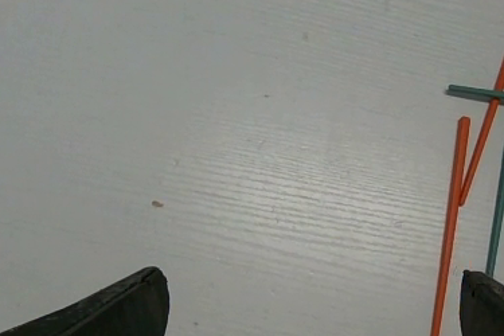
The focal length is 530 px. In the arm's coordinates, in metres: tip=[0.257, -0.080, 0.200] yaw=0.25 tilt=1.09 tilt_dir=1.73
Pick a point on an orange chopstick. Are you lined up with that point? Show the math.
Orange chopstick: pixel (464, 124)
Where the gripper would land if it went straight down: (275, 309)
Gap right in the image ≈ 0.126 m
Gap up in the image ≈ 0.126 m
Image right, in the arm's axes = (cos(yaw), sin(yaw)) = (cos(0.25), sin(0.25)) = (0.969, 0.247)
Image up, in the arm's axes = (-sin(yaw), cos(yaw)) = (-0.247, 0.969)
Move = gap right × image right + gap up × image up = 0.126 × (0.969, 0.247) + 0.126 × (-0.247, 0.969) = (0.091, 0.153) m
Goal = tip + move = (0.257, -0.080) + (0.091, 0.153) = (0.348, 0.073) m
Distance to move = √(0.091² + 0.153²) = 0.178 m
Lined up (within 0.02 m)? 0.178 ≥ 0.02, so no
